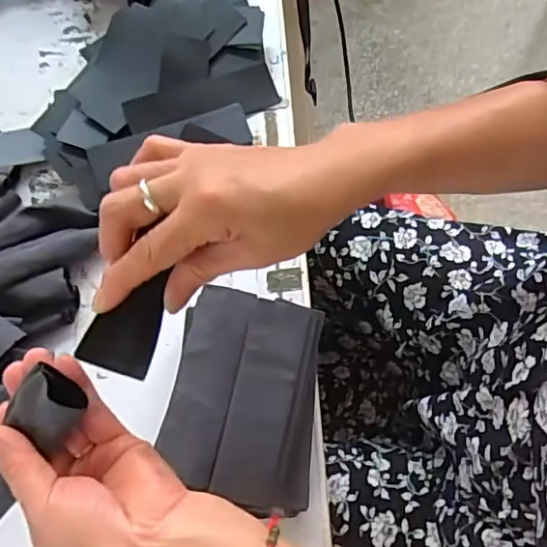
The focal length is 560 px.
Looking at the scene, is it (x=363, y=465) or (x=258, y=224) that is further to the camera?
(x=363, y=465)

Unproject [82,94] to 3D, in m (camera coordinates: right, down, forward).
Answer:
(-0.182, -0.180, 0.585)

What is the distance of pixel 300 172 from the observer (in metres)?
0.294

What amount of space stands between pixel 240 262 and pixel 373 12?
1457 millimetres

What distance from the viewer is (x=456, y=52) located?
143.5 cm

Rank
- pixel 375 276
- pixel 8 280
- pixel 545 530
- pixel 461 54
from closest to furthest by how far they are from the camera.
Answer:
pixel 545 530, pixel 8 280, pixel 375 276, pixel 461 54

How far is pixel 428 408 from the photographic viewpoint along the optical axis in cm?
50.3

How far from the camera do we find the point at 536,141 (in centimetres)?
34.0

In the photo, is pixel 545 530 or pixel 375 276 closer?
pixel 545 530

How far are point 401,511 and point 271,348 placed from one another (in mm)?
204

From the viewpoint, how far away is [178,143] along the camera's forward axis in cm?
33.0

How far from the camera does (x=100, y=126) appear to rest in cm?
57.4

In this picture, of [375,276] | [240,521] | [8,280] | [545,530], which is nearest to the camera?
[545,530]

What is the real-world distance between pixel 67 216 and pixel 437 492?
1.396 ft

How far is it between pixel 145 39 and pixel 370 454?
48.4cm

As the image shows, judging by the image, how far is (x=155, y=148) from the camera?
0.329 metres

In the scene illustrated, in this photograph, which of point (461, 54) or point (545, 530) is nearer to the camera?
point (545, 530)

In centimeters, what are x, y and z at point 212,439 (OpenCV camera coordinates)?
(-4.0, 12.2, 44.1)

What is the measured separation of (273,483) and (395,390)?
348mm

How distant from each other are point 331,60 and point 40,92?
3.294 feet

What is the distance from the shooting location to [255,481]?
1.427ft

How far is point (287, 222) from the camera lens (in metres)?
0.295

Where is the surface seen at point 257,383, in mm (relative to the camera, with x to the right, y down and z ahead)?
(-7, 84, 451)
